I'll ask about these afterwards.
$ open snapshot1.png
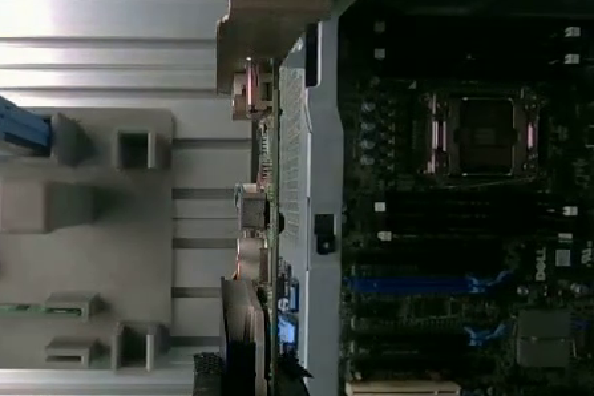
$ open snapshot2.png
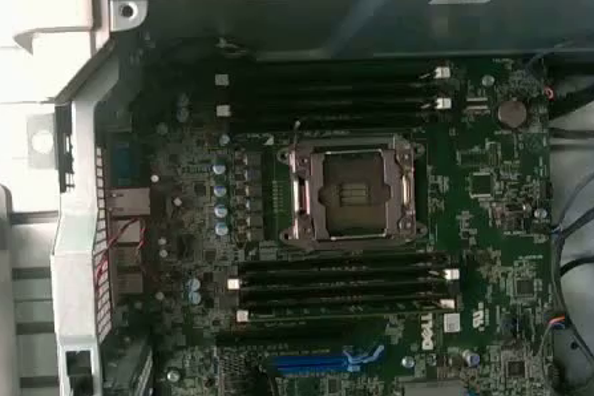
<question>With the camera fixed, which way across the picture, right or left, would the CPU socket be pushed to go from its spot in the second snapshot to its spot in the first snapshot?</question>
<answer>right</answer>
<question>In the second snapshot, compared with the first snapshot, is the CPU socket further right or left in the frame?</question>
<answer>left</answer>
